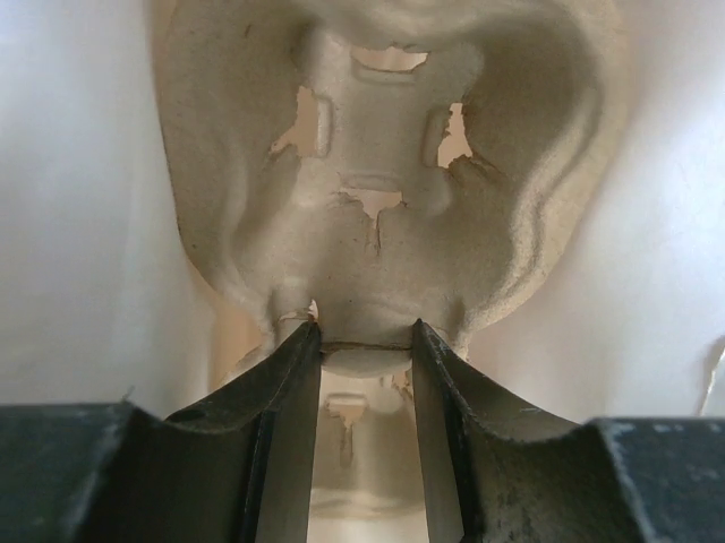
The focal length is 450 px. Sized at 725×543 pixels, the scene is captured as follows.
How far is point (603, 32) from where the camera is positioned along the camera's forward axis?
0.314 feet

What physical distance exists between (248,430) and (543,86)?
0.336 ft

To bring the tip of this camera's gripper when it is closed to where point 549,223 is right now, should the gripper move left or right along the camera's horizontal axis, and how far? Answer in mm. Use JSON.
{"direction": "right", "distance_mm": 51}

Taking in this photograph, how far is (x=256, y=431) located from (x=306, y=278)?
7.4 centimetres

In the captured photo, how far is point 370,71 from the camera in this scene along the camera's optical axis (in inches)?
4.50

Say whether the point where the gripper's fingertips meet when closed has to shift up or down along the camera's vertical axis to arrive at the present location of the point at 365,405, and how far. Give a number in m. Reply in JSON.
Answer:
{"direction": "down", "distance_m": 0.027}

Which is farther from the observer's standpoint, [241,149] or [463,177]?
[463,177]

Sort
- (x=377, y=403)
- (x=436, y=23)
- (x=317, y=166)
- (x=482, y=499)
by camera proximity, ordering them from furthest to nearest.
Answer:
(x=377, y=403)
(x=317, y=166)
(x=436, y=23)
(x=482, y=499)

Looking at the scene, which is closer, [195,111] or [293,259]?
[195,111]

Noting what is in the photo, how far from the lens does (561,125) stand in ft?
0.36

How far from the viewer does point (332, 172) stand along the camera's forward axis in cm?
12.9

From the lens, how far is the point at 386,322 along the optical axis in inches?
5.47

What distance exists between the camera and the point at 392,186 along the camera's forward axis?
134 millimetres

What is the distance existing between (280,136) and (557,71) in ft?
0.23

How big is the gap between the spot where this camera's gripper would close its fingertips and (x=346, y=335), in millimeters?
12

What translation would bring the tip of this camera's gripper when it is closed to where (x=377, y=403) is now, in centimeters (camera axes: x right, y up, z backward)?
(0.4, -2.6, -0.9)

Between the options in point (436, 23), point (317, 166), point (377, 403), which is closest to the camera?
point (436, 23)

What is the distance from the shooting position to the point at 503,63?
110 millimetres

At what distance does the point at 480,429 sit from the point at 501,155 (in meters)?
0.09

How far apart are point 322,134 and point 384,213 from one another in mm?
30

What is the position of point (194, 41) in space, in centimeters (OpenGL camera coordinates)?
(-3.9, 5.2, -9.6)

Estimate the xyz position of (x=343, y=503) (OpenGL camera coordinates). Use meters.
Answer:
(-0.009, -0.076, -0.150)

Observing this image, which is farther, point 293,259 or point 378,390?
point 378,390

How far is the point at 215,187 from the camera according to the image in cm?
11.4

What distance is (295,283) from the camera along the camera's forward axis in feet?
0.44

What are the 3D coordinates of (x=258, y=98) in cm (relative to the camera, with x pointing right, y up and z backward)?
(-2.8, 4.5, -11.1)
